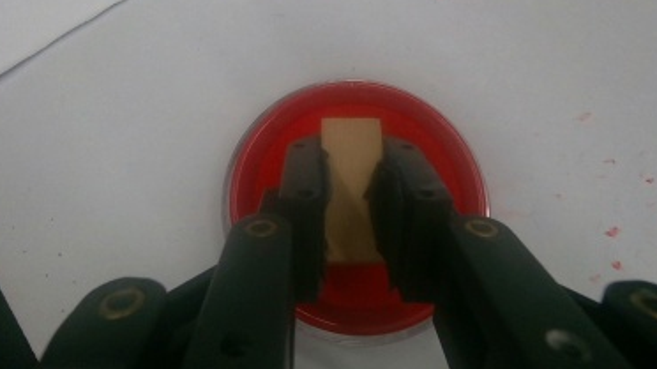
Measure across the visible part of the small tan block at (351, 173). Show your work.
True size: about 3.6 cm
Edges: (351, 119), (351, 263)
Size in pixels = 263 - 119 = 144 px
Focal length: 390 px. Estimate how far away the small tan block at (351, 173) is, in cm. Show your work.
Distance = focal length * true size / size in pixels = 390 * 3.6 / 144 = 9.8 cm
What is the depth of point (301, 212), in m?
0.076
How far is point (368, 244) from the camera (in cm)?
9.2
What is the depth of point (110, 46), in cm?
13.9
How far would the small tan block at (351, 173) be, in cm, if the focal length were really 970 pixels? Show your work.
Distance = focal length * true size / size in pixels = 970 * 3.6 / 144 = 24.2 cm
